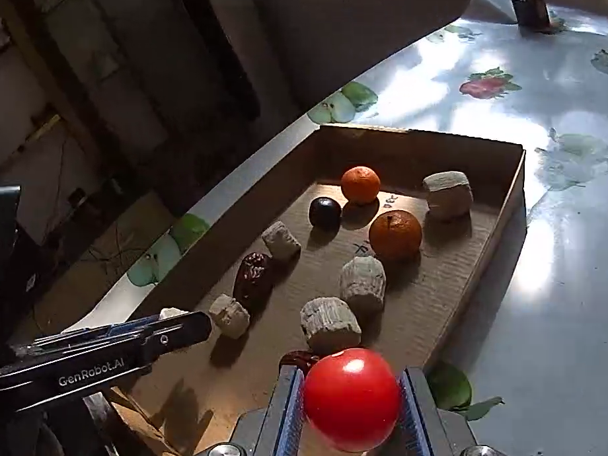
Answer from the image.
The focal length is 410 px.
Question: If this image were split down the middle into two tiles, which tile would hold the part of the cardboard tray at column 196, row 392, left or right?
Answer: left

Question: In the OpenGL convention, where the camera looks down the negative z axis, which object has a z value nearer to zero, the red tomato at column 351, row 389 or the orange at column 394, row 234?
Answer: the red tomato

